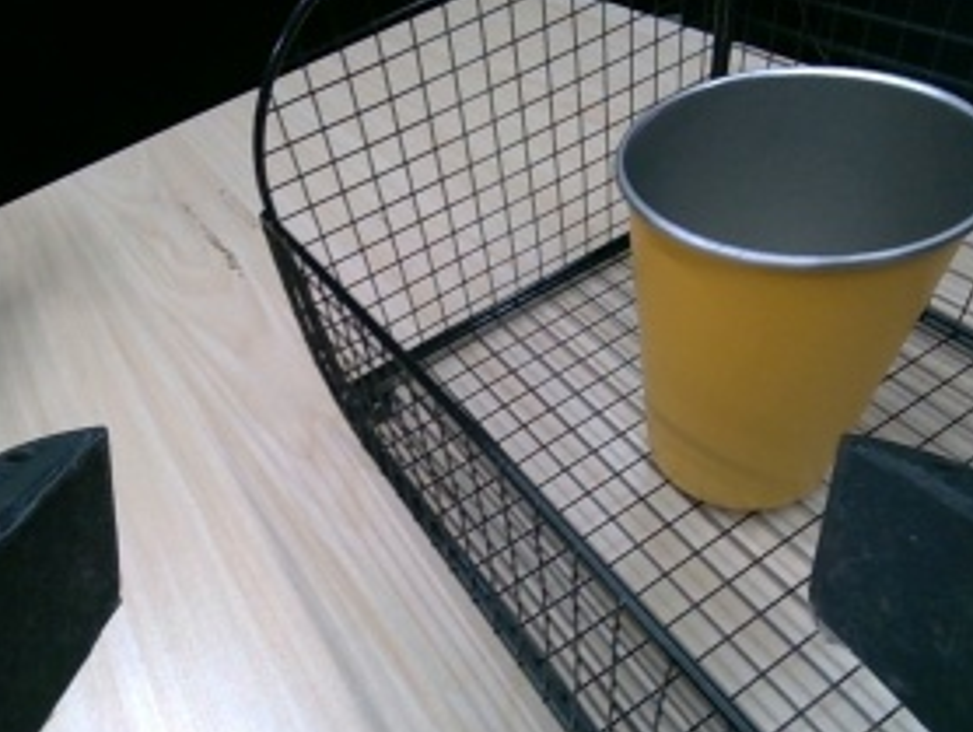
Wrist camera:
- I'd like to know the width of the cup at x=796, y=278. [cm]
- Approx. 8.1 cm.
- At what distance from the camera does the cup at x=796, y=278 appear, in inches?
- Approx. 6.4 in.
